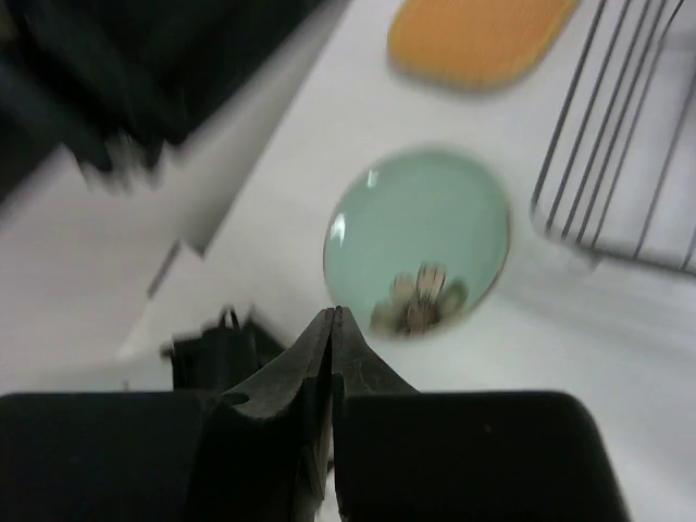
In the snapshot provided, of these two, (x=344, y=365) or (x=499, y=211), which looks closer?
(x=344, y=365)

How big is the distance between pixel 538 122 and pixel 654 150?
0.10m

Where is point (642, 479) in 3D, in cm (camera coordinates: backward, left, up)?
(-28.8, -19.8, -14.6)

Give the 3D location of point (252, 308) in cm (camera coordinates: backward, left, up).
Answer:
(-53.2, 12.0, -5.5)

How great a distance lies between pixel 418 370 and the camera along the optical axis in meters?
0.39

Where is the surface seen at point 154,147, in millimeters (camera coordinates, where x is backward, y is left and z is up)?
(-117, 53, 32)

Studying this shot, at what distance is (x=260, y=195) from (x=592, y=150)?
0.39 m

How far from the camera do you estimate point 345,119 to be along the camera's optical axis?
52.9 cm

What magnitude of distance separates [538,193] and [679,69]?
5.50 inches

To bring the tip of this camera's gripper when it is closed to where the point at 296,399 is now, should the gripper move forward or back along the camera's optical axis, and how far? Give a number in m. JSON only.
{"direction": "back", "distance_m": 0.076}

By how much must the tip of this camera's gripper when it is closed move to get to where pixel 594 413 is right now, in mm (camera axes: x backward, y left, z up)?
(-164, -185, -91)

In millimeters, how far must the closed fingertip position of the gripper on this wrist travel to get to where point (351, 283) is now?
301

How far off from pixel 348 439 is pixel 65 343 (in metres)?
0.67

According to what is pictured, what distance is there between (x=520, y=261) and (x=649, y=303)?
0.323 ft

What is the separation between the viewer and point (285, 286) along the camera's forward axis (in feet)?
1.68

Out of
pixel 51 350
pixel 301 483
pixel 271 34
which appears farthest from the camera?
pixel 51 350

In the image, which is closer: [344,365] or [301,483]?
[301,483]

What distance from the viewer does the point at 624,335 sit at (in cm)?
31.6

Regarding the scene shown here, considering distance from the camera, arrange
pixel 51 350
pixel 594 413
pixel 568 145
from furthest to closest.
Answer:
pixel 51 350 → pixel 568 145 → pixel 594 413

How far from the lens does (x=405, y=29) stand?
19.35 inches

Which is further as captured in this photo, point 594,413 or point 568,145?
point 568,145

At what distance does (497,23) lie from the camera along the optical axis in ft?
1.40

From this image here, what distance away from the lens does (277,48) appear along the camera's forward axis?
0.415 ft

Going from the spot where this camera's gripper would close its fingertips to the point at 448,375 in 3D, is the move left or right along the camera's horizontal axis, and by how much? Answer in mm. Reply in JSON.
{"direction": "right", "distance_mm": 92}

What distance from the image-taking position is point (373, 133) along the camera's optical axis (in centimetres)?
49.8

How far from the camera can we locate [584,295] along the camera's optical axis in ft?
1.11

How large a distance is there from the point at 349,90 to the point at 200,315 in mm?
351
